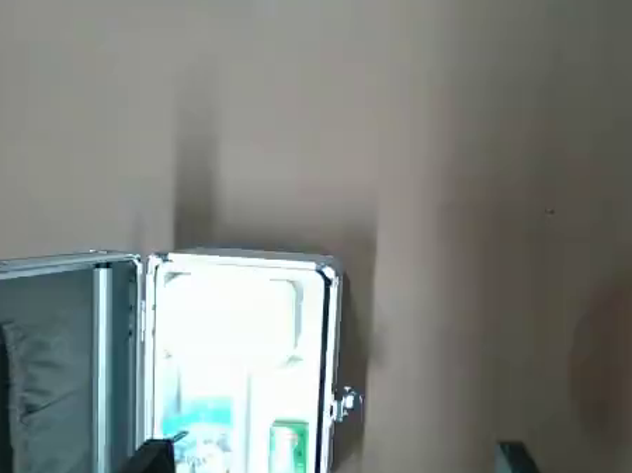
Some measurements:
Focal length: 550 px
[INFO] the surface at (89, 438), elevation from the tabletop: 14 cm
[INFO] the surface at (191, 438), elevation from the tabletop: 9 cm
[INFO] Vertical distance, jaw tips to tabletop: 42 cm
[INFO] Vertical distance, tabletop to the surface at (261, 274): 11 cm
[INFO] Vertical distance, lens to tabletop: 57 cm
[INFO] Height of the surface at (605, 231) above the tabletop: 0 cm
